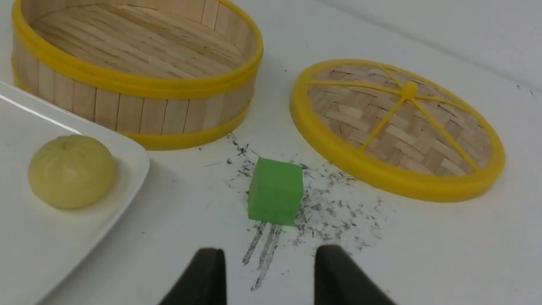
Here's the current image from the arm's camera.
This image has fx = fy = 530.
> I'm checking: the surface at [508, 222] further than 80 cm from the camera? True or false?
False.
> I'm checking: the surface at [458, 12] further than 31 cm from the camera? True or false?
True.
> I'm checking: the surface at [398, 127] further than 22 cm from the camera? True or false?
True.
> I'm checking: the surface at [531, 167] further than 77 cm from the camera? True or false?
False.
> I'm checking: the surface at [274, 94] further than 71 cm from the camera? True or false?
False.
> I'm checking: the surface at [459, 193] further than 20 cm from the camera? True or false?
True.
